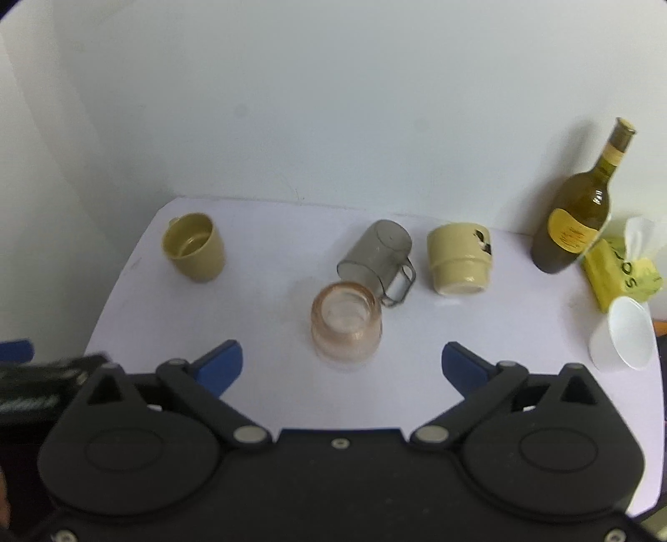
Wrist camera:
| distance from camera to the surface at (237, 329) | 0.39m |
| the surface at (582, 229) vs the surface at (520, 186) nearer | The surface at (582, 229) |
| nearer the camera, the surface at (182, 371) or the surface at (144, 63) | The surface at (182, 371) |
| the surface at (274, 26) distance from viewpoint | 0.26m |
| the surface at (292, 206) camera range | 0.52m |
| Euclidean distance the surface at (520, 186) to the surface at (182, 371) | 0.47m |
